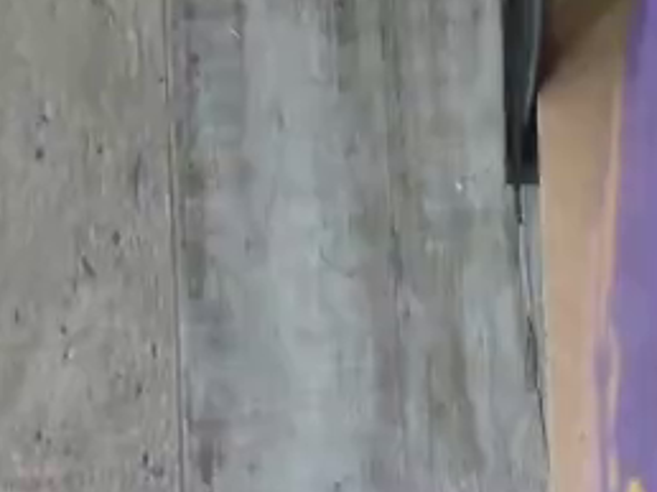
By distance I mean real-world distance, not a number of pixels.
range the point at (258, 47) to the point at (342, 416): 3.8 inches
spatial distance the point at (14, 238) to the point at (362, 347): 3.6 inches
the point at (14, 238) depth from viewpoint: 15.6 inches
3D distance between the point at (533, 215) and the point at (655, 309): 10.2 inches
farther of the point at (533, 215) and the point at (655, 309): the point at (533, 215)
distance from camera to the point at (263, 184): 15.5 inches
